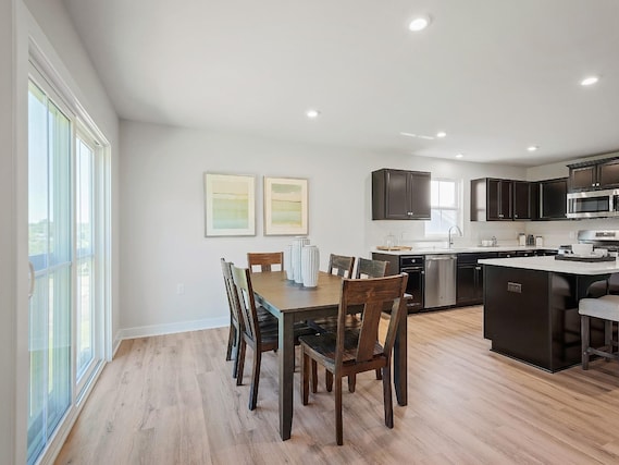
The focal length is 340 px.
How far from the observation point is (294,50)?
92.9 inches

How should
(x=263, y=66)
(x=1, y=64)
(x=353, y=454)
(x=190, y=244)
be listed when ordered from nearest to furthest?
(x=1, y=64), (x=353, y=454), (x=263, y=66), (x=190, y=244)

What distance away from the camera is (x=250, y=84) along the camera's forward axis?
290 cm

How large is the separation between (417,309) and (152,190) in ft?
12.8

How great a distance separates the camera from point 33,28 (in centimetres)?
139

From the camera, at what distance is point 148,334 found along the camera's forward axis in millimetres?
3893

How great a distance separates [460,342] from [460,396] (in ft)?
4.28

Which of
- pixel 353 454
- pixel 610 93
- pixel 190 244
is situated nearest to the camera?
pixel 353 454

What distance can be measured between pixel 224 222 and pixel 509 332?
3.34 meters

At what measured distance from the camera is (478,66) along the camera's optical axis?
2.59 meters

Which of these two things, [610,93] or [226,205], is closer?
[610,93]

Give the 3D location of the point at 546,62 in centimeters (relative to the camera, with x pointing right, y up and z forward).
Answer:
(176, 126, 252)

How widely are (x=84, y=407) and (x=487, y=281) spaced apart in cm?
363

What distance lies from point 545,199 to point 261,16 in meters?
6.31

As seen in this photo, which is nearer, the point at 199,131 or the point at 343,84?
the point at 343,84

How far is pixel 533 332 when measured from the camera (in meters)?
2.99

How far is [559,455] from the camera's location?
1.82 metres

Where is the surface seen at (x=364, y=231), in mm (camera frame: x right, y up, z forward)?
(862, 17, 5261)

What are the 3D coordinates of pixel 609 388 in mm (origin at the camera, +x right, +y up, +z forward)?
(2284, -1184, 2588)

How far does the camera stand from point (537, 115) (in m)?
3.69

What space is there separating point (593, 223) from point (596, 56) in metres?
4.49

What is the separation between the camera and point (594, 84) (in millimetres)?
2897

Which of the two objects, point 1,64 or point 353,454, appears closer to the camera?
point 1,64
